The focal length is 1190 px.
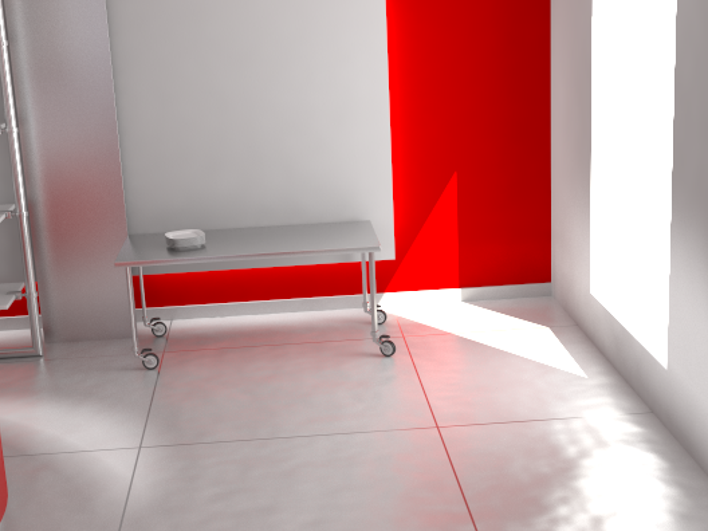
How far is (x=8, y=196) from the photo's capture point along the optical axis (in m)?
7.47

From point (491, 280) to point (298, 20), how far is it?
2.22 metres

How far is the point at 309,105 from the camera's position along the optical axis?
24.5 ft

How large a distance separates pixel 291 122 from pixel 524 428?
2614 mm

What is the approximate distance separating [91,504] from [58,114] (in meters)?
2.89

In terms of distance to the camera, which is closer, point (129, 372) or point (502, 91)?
point (129, 372)

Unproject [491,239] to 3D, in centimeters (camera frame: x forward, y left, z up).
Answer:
(809, -93, 18)

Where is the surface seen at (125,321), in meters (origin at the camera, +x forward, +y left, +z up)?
(7.65, 1.48, -0.36)

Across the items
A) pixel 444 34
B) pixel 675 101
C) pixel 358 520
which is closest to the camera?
pixel 358 520

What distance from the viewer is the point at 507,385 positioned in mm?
6554

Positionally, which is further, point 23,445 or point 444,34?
point 444,34

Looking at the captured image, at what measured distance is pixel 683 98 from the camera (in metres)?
5.36

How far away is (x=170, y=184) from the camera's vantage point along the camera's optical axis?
753cm

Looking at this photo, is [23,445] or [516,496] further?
[23,445]

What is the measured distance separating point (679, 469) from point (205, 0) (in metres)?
3.95

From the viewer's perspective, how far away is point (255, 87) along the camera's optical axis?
7416mm

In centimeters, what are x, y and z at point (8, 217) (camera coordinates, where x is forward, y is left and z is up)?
(716, 209, 29)

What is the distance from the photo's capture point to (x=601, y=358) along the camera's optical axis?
6910 millimetres

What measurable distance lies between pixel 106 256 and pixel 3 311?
37.8 inches

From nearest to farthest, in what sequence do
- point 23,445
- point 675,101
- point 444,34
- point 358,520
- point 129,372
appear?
point 358,520 → point 675,101 → point 23,445 → point 129,372 → point 444,34

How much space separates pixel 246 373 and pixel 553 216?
245 cm

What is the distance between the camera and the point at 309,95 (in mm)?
7454

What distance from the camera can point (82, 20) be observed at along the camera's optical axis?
7168 millimetres
